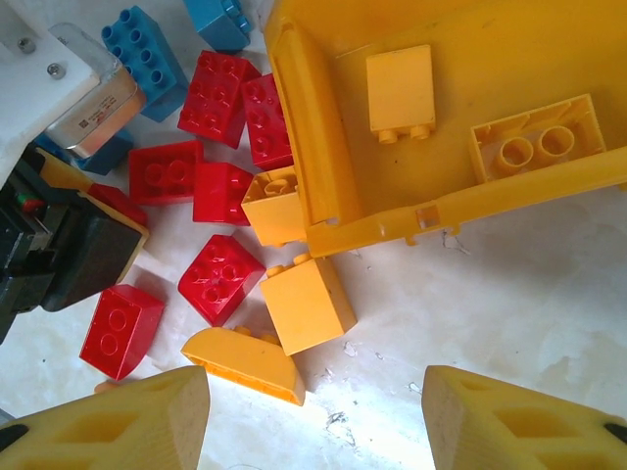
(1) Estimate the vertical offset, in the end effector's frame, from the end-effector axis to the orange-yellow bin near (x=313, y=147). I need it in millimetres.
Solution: 33 mm up
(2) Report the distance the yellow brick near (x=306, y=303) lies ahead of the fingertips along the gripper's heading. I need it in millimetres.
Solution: 84 mm
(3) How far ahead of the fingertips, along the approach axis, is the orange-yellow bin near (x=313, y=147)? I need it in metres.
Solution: 0.109 m
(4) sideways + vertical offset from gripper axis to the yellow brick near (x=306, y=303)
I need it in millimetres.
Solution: 4 mm left, then 35 mm down
